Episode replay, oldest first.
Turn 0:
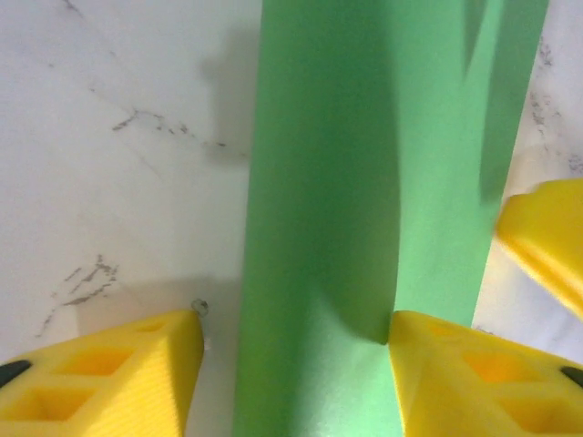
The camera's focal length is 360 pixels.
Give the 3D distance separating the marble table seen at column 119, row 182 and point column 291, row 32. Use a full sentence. The actual distance between the marble table seen at column 119, row 182 and point column 291, row 32 is close to 5.1 cm.
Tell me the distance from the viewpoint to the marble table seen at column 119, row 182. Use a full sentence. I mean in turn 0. Judging by eye, the marble table seen at column 119, row 182 is 7.8 cm from the camera.
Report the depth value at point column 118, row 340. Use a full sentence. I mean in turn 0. Looking through the camera, point column 118, row 340 is about 7.3 cm away.
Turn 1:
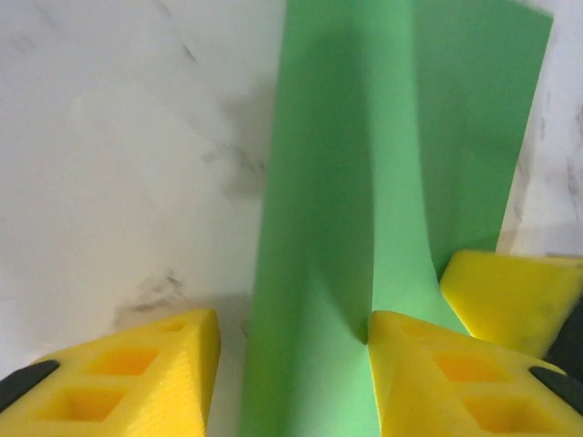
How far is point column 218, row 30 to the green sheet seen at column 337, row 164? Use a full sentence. Taking depth into account, point column 218, row 30 and the green sheet seen at column 337, row 164 are 4.2 cm apart.
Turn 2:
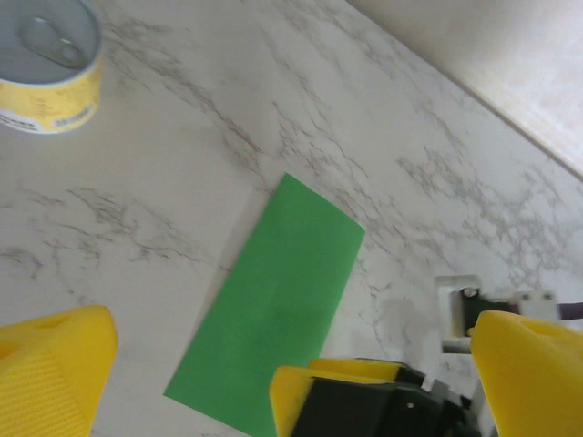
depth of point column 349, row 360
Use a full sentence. The depth at point column 349, row 360 is 24.6 cm.
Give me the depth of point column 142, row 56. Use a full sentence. In this image, the depth of point column 142, row 56 is roughly 28.2 cm.
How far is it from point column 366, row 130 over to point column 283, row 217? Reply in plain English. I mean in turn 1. Straight-line distance, point column 366, row 130 to point column 283, row 217: 3.2 cm.
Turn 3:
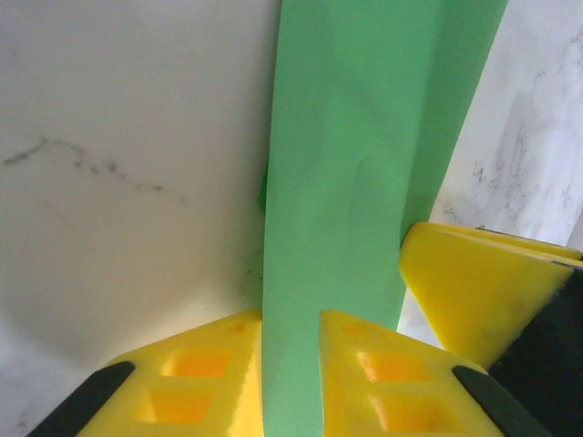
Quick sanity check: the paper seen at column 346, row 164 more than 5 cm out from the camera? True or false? True.
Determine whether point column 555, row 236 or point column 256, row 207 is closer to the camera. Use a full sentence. Of point column 555, row 236 and point column 256, row 207, the one in front from the camera's view is point column 256, row 207.
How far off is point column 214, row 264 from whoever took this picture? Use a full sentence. The depth at point column 214, row 264 is 8.2 cm.
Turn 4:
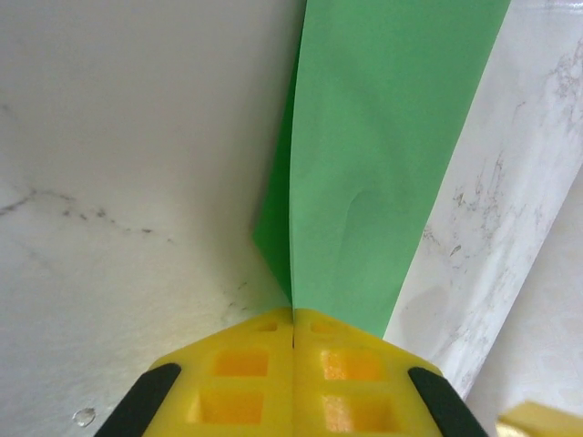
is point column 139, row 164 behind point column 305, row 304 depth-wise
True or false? False.
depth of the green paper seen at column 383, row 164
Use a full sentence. Judging by eye, the green paper seen at column 383, row 164 is 11.5 cm from the camera.
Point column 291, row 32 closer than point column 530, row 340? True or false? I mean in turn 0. True.
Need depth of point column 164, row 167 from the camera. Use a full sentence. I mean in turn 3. Point column 164, row 167 lies at roughly 6.6 cm from the camera.
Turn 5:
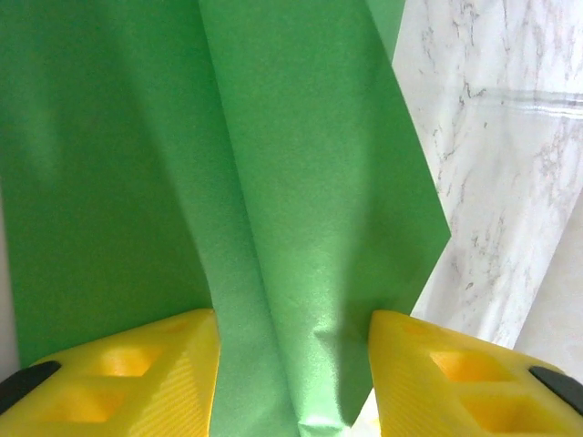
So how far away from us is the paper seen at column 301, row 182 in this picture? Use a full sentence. The depth of the paper seen at column 301, row 182 is 8.8 cm.
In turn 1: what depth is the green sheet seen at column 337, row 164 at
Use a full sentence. The green sheet seen at column 337, row 164 appears at a camera distance of 9.3 cm.
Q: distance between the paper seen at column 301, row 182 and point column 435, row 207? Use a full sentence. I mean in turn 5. The distance separating the paper seen at column 301, row 182 and point column 435, row 207 is roughly 4.1 cm.
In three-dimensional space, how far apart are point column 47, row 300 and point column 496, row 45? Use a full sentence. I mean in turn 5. Measured point to point, point column 47, row 300 and point column 496, row 45 are 20.1 cm apart.
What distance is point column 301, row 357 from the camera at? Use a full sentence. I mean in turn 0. From the lens, point column 301, row 357 is about 10.1 cm away.
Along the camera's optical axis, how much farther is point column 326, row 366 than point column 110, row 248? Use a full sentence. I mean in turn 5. Point column 326, row 366 is farther from the camera than point column 110, row 248 by 4.3 cm.
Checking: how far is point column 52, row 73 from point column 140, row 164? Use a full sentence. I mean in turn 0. The distance of point column 52, row 73 from point column 140, row 164 is about 2.3 cm.
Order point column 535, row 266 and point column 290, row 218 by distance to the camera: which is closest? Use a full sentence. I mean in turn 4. Weighing point column 535, row 266 against point column 290, row 218 for camera distance, the nearer is point column 290, row 218.
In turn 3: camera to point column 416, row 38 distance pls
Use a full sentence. In camera coordinates, point column 416, row 38 has a depth of 10.5 cm.
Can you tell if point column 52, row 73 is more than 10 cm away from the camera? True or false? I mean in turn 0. False.
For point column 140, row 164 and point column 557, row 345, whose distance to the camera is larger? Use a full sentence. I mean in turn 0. As for point column 140, row 164 and point column 557, row 345, the farther away is point column 557, row 345.
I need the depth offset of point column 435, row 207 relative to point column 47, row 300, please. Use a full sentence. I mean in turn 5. Seen from the camera, point column 435, row 207 lies further off than point column 47, row 300 by about 3.5 cm.
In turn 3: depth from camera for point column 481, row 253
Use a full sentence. The distance from the camera to point column 481, row 253 comes out to 8.8 cm.
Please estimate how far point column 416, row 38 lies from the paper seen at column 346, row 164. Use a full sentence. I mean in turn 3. From point column 416, row 38 to the paper seen at column 346, row 164 it is 4.4 cm.
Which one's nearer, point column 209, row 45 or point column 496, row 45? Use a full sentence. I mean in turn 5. From the camera's viewpoint, the closer of point column 209, row 45 and point column 496, row 45 is point column 209, row 45.
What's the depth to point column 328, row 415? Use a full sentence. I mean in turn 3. Point column 328, row 415 lies at roughly 7.7 cm from the camera.
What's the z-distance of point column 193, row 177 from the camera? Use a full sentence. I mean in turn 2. Point column 193, row 177 appears at a camera distance of 27.9 cm.
